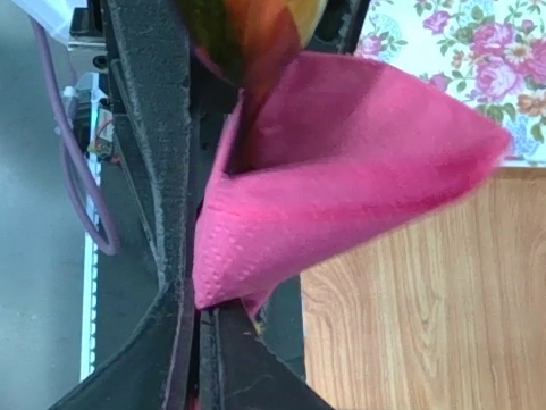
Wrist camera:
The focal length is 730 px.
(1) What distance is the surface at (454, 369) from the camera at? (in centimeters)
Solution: It's about 47.5 centimeters away.
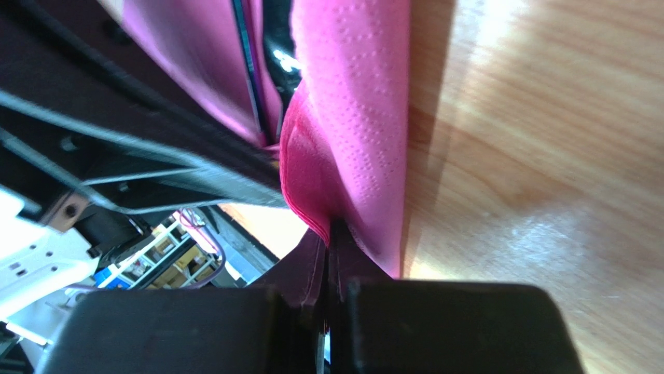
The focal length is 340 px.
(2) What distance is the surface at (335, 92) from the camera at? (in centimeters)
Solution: It's about 8.2 centimeters away.
